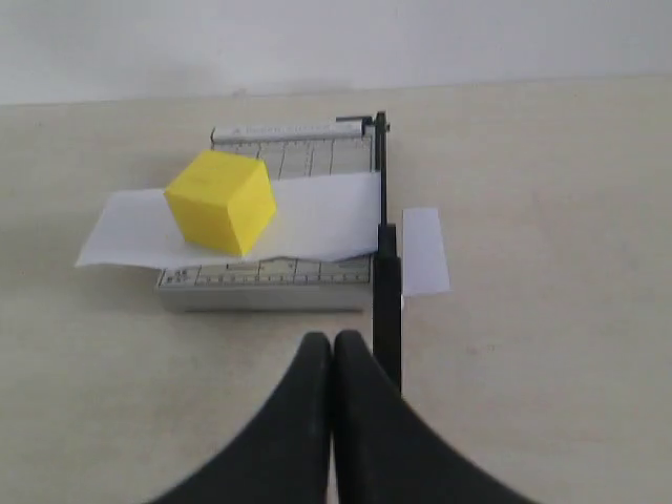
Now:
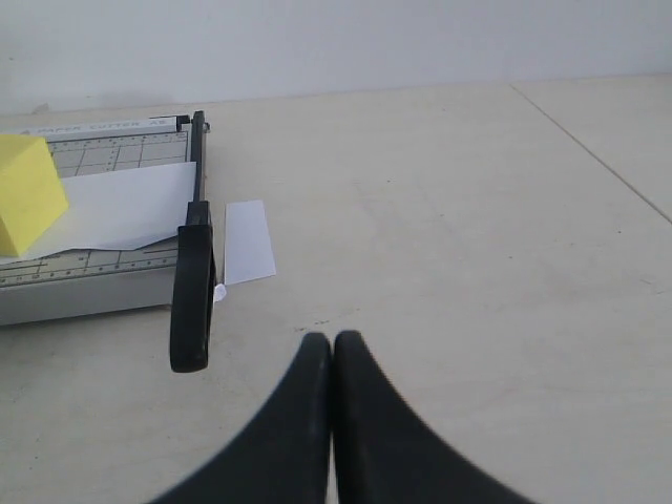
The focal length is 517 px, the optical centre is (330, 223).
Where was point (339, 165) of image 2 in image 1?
[514, 172]
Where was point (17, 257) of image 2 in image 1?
[241, 257]
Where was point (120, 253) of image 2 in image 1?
[320, 264]
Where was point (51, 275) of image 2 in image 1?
[269, 279]
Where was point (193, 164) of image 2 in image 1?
[378, 175]
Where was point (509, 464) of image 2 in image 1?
out of view
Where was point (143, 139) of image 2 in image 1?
[332, 142]
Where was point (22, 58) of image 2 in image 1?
[228, 50]
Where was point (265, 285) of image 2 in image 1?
[439, 301]
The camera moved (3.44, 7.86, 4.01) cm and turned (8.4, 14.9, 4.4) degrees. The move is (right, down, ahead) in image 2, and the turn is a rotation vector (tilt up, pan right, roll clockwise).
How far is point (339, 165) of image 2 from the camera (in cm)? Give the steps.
In image 1: (514, 172)
Lens distortion: small
Corrected for the turn = (514, 172) rotated by (-8.4, -14.9, -4.4) degrees = (371, 241)
Shift in y = 241 - 165 = 76 px
Pixels from centre = 241 - 223 = 18 px
Depth = (focal length * move down - pixels from centre * move ahead) / shift = (517 * 7.86 - 18 * 4.01) / 76 = (4063.62 - 72.18) / 76 = 3991.44 / 76 = 52.5 cm
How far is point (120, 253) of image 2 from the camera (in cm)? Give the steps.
In image 1: (320, 264)
Lens distortion: small
Corrected for the turn = (320, 264) rotated by (-8.4, -14.9, -4.4) degrees = (186, 351)
Shift in y = 351 - 253 = 98 px
Pixels from centre = 351 - 223 = 128 px
Depth = (focal length * move down - pixels from centre * move ahead) / shift = (517 * 7.86 - 128 * 4.01) / 98 = (4063.62 - 513.28) / 98 = 3550.34 / 98 = 36.2 cm
